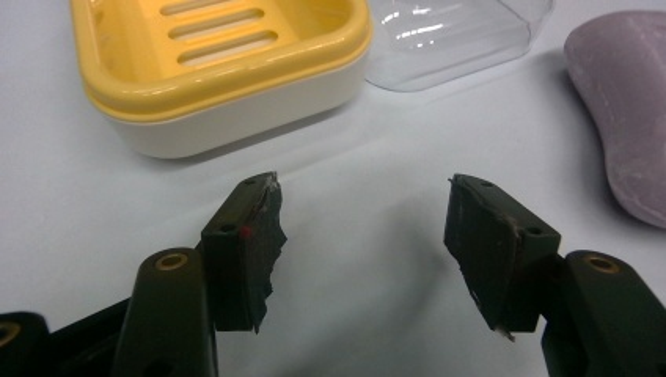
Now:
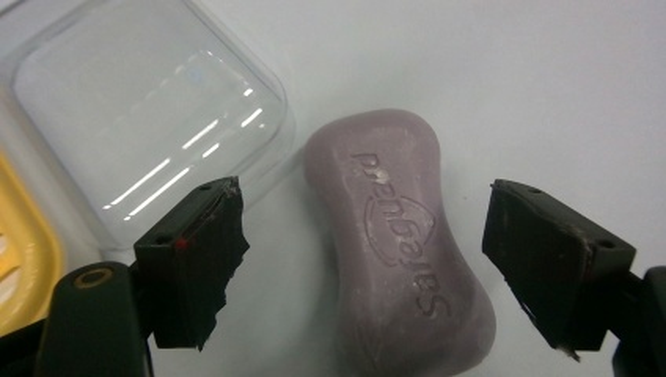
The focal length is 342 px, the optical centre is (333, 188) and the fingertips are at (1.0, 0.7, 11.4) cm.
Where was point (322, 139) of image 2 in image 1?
[612, 19]
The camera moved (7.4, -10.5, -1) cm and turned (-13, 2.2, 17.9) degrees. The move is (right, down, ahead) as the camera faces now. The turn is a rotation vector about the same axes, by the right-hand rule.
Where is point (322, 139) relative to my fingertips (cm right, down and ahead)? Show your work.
Match in image 1: (612, 19)
Lens distortion: small
Without the rotation = (612, 19) rotated by (13, -2.2, -17.9) degrees = (553, -178)
Shift in y = -178 − 139 = -317 px
Pixels from centre = -178 − 188 = -366 px
Depth = (focal length × move down − pixels from centre × move ahead) ÷ shift = (342 × (-10.5) − (-366) × (-1)) ÷ (-317) = (-3591 − 366) ÷ (-317) = -3957 ÷ (-317) = 12.5 cm
Right of the camera = (x − centre x) × depth ÷ focal length = (322 − 333) × 12.5 ÷ 342 = -0.4 cm
Down from the camera = (y − centre y) × depth ÷ focal length = (139 − 188) × 12.5 ÷ 342 = -1.8 cm
Offset = (right, down, depth) − fingertips = (-0.4, -1.8, 12.5) − (1.0, 0.7, 11.4) = (-1.4, -2.5, 1.1) cm
Between the fingers? no
